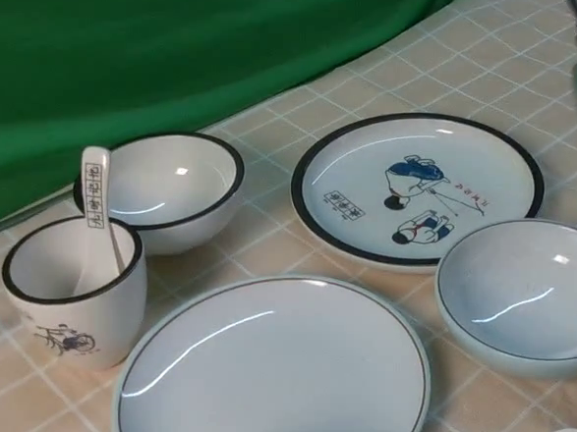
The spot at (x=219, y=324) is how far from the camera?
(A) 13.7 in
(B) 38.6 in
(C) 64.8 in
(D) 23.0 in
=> D
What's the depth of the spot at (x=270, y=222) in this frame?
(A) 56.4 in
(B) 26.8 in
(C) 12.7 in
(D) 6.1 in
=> B
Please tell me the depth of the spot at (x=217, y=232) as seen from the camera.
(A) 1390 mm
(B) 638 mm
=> B
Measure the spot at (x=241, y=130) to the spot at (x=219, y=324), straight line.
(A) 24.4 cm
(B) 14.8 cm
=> A
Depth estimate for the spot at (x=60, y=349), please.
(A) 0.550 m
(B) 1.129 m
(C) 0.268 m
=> A
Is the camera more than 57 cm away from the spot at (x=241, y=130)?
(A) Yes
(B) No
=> A
